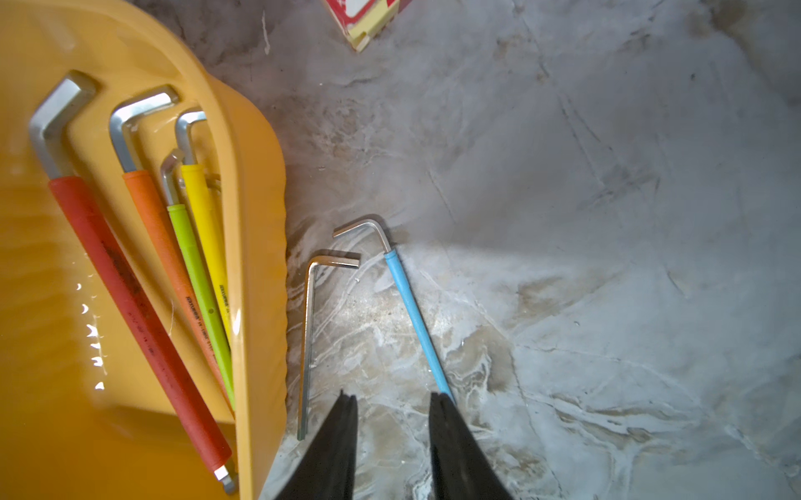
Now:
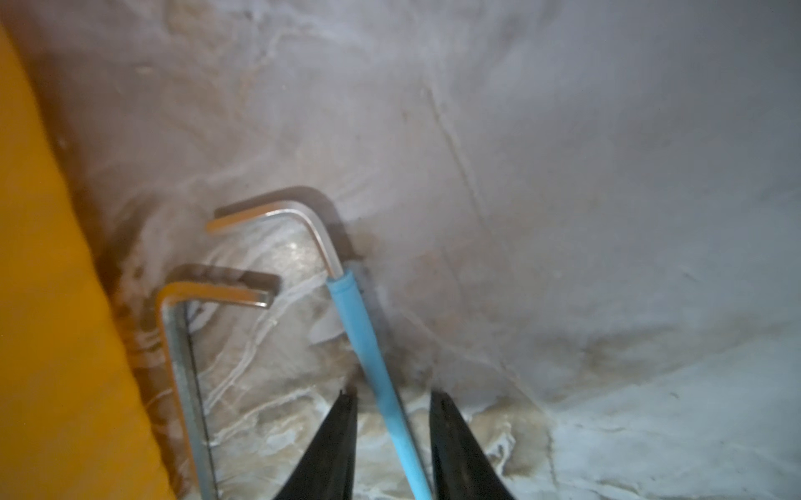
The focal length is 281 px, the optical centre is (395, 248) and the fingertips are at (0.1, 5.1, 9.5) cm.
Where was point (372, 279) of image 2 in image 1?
[406, 254]
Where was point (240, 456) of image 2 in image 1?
[326, 376]
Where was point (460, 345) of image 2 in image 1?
[452, 291]
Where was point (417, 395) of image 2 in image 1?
[432, 325]
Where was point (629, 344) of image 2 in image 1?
[541, 288]
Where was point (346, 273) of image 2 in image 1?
[393, 250]
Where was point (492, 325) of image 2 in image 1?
[467, 278]
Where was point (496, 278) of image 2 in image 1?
[465, 252]
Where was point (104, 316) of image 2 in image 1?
[284, 273]
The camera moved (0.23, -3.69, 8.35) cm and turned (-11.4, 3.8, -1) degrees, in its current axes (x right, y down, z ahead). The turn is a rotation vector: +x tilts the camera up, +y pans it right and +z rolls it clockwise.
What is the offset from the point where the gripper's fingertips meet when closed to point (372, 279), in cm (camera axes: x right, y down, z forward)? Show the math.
Same point in image 1: (406, 254)
Lens distortion: small
With the camera's turn undone = (406, 254) rotated by (11.4, -3.8, 1) degrees = (388, 198)
Parallax in y = 198 - 279 = -81 px
Pixels from centre = 198 - 248 = -50 px
Depth = (focal length · move down - pixels from centre · move ahead) / parallax = (281 · (-3.69) - (-50) · 8.35) / (-81) = (-1036.89 - (-417.5)) / (-81) = -619.39 / (-81) = 7.6 cm
Right of the camera = (x - centre x) · depth / focal length = (372 - 395) · 7.6 / 281 = -0.6 cm
Down from the camera = (y - centre y) · depth / focal length = (279 - 248) · 7.6 / 281 = 0.8 cm
From the fingertips = (right, down, depth) - fingertips = (-0.6, 0.8, 7.6) - (0.1, 5.1, 9.5) = (-0.7, -4.3, -1.9) cm
Between the fingers? no
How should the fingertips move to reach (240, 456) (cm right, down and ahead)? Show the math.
Same point in image 1: (326, 376)
Lens distortion: small
With the camera's turn undone = (326, 376) rotated by (11.4, -3.8, 1) degrees = (309, 314)
Parallax in y = 314 - 456 = -142 px
Pixels from centre = 314 - 248 = 66 px
Depth = (focal length · move down - pixels from centre · move ahead) / parallax = (281 · (-3.69) - 66 · 8.35) / (-142) = (-1036.89 - 551.1) / (-142) = -1587.99 / (-142) = 11.2 cm
Right of the camera ≈ -6.2 cm
Down from the camera ≈ 7.7 cm
From the fingertips = (right, down, depth) - fingertips = (-6.2, 7.7, 11.2) - (0.1, 5.1, 9.5) = (-6.3, 2.6, 1.7) cm
Between the fingers? no
